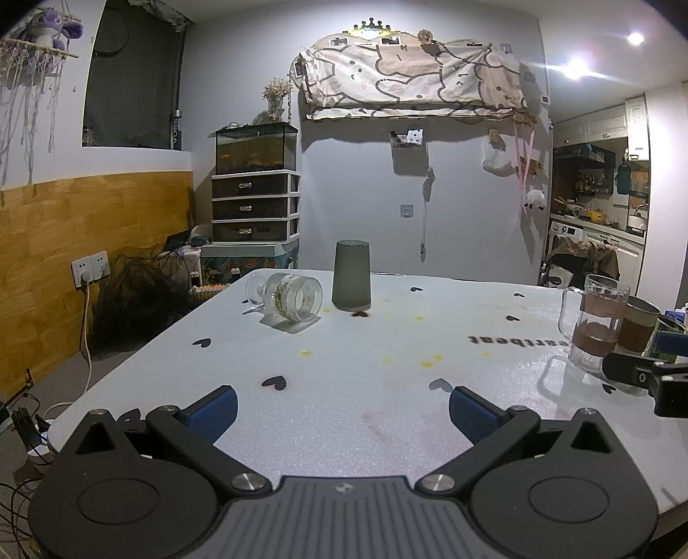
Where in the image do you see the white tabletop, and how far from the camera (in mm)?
[344, 387], 361 mm

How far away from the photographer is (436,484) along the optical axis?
2.37 inches

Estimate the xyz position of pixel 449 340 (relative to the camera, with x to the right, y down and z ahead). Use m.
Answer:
(0.158, 0.039, 0.471)

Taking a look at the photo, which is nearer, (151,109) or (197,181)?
(151,109)

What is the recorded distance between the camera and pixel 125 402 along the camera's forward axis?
30.1 cm

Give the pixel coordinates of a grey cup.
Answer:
(351,275)

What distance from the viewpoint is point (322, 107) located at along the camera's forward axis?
1.14 metres

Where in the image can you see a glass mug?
[596,324]

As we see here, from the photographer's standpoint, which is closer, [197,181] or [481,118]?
[481,118]

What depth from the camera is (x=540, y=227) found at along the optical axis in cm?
122.2

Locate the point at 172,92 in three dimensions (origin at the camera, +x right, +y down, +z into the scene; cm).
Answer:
(-84.7, -109.3, 113.1)

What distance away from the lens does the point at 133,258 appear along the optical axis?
846 mm

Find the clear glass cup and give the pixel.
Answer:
[287,296]

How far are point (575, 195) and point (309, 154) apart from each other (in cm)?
319.3

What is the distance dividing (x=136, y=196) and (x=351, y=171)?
34.99 inches

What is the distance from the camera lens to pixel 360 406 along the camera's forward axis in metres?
0.33

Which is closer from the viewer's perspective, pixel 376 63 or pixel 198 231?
pixel 376 63

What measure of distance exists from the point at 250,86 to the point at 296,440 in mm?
1514

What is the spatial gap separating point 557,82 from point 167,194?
265.5 centimetres

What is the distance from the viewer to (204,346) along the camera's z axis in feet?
1.45

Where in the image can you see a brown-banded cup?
(639,320)

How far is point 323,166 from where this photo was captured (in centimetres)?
127.6
